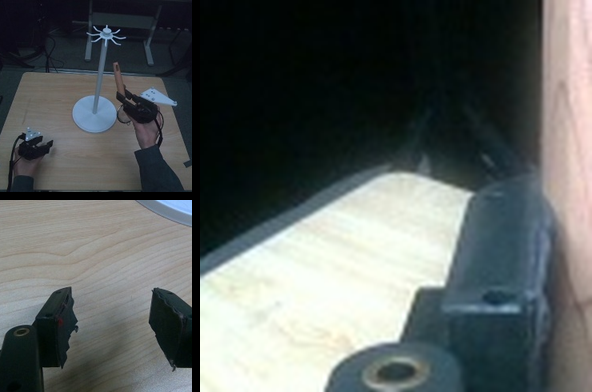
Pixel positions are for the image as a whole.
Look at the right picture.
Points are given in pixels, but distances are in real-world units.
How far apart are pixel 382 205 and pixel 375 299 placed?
5.16 inches

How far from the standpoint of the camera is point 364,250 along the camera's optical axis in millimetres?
629

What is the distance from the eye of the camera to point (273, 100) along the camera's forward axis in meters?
1.591

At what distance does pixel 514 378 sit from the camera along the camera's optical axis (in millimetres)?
75

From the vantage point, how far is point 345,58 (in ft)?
5.532

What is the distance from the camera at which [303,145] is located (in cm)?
170.2

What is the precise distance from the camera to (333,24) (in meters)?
1.625

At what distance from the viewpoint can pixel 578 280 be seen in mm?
93

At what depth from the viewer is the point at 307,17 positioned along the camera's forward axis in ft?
5.147

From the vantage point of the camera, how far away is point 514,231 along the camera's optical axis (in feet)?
0.291

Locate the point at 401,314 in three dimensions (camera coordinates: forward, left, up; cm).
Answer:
(55.2, -0.6, -7.9)

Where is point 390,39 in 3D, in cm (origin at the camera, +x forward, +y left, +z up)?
(177.2, 0.5, 33.0)

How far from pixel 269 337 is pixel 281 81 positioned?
1.080 meters

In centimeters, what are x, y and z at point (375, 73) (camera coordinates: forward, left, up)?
(177.7, 3.6, 25.9)
